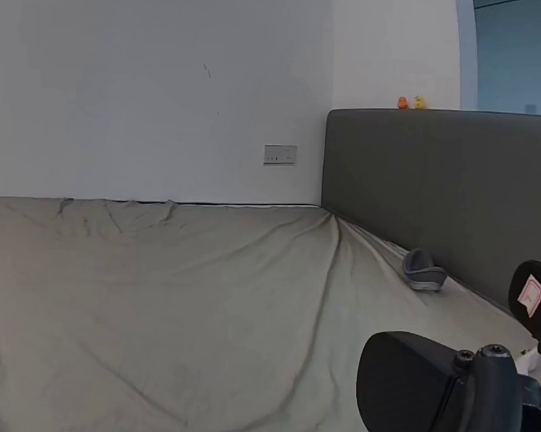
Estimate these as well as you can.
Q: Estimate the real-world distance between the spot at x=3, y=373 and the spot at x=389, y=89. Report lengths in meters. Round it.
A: roughly 1.55 m
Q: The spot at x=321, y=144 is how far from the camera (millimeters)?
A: roughly 1759 mm
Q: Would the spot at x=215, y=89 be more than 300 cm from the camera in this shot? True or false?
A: false
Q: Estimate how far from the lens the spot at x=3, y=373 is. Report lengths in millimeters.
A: roughly 389 mm
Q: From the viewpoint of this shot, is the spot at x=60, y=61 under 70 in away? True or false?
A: true
